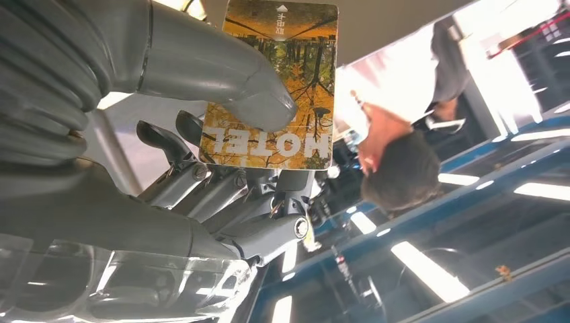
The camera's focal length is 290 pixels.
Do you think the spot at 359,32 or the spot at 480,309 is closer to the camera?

The spot at 359,32

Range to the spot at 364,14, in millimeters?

Approx. 382 mm

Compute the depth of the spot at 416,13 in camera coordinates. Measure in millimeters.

Approx. 367 mm

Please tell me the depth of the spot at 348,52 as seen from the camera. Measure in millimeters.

Approx. 366 mm

